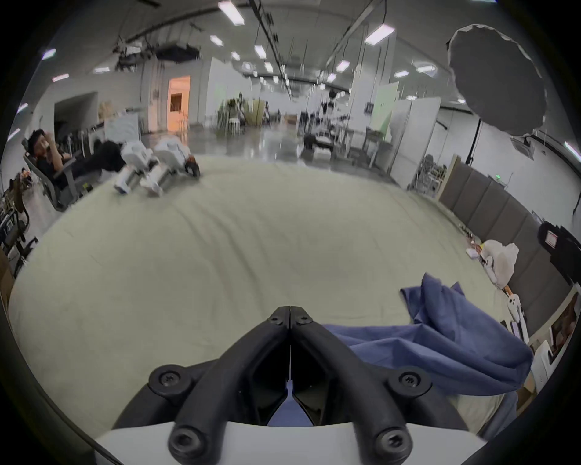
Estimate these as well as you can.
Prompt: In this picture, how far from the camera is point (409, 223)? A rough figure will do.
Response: Roughly 2 feet from the viewpoint.

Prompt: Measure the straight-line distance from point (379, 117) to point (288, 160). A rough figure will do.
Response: About 8 feet, straight-line.

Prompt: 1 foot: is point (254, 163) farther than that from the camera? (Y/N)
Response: Y.

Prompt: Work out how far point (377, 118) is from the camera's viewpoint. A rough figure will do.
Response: Around 10 feet.

